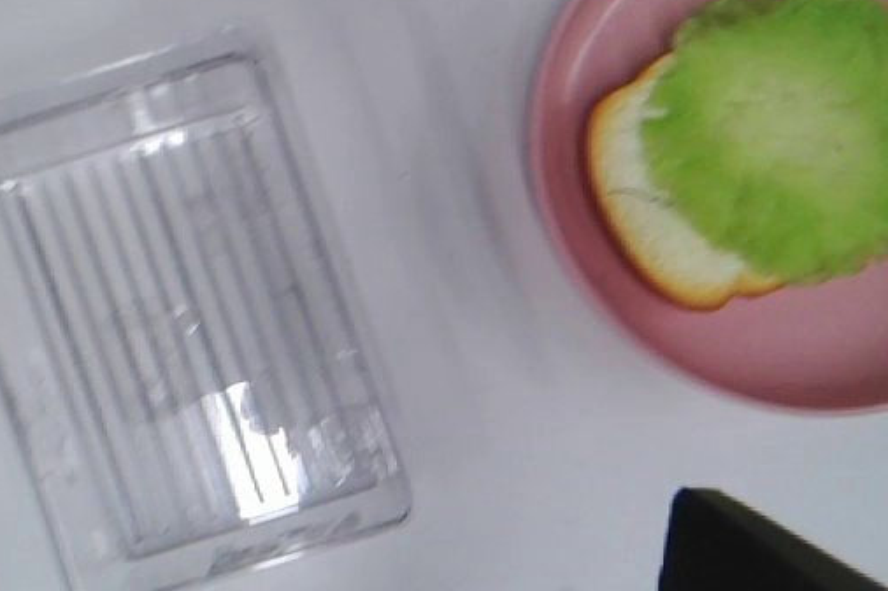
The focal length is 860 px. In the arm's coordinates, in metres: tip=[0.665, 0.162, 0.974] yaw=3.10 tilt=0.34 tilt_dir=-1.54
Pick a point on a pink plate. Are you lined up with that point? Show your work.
Pink plate: at (795, 348)
Where the gripper would land: (323, 390)
Error right in the image ≈ 0.191 m
Error up in the image ≈ 0.022 m
Image right, in the arm's axes = (cos(yaw), sin(yaw)) = (cos(3.10), sin(3.10)) = (-0.999, 0.042)
Image up, in the arm's axes = (-sin(yaw), cos(yaw)) = (-0.042, -0.999)
Move = error right × image right + error up × image up = 0.191 × (-0.999, 0.042) + 0.022 × (-0.042, -0.999) = (-0.192, -0.014) m
Goal = tip + move = (0.665, 0.162) + (-0.192, -0.014) = (0.473, 0.148) m
Length of the move = √((-0.192)² + (-0.014)²) = 0.193 m
Lined up (within 0.02 m)? 0.193 ≥ 0.02, so no
